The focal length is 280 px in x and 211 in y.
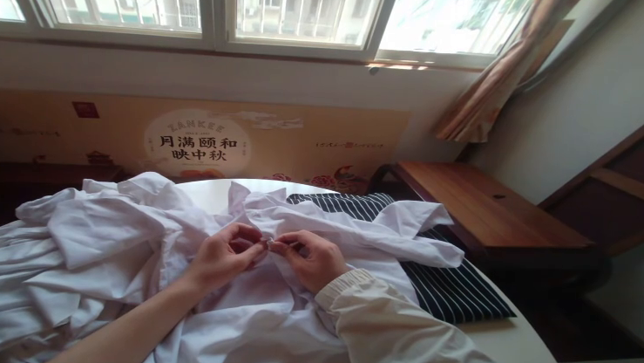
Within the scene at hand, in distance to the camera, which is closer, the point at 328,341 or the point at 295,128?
the point at 328,341

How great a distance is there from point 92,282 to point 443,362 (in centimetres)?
40.5

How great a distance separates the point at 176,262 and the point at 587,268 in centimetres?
138.5

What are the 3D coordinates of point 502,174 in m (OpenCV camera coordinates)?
(0.830, -0.033, 1.518)

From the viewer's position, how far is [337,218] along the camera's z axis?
555 millimetres

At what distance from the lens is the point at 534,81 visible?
58.12 inches

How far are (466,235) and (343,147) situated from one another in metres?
0.806

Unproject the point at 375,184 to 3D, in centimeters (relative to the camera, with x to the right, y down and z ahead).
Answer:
(29.3, 2.8, 169.5)

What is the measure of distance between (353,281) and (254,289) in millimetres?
148

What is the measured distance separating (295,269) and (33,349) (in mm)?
319

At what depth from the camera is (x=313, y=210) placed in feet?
1.759

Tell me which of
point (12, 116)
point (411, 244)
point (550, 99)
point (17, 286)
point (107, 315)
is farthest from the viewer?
point (550, 99)

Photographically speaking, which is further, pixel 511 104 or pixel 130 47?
pixel 511 104

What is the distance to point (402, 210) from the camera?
0.579m

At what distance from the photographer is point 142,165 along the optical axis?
53.48 inches

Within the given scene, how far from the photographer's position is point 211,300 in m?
0.351

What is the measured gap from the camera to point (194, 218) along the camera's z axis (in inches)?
16.53

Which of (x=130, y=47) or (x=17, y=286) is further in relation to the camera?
(x=130, y=47)

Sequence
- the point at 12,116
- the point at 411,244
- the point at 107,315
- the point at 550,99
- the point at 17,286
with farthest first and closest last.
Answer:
the point at 550,99
the point at 12,116
the point at 411,244
the point at 107,315
the point at 17,286

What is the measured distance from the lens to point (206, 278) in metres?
0.325

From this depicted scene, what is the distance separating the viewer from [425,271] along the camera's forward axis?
478 mm

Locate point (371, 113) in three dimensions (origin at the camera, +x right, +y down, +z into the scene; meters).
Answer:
(0.232, -0.447, 1.497)

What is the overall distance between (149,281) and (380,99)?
1417mm
